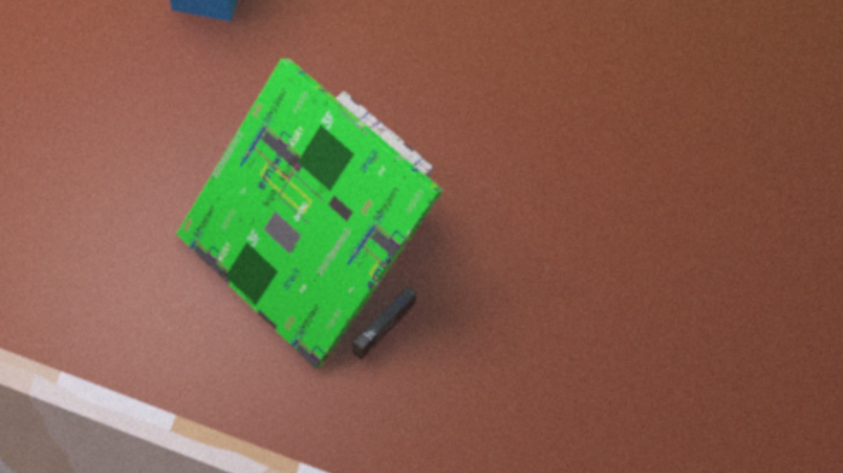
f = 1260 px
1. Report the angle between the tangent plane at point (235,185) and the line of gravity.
roughly 44 deg
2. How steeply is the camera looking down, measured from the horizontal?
roughly 65 deg
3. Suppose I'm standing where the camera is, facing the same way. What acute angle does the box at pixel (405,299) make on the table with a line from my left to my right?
roughly 49 deg
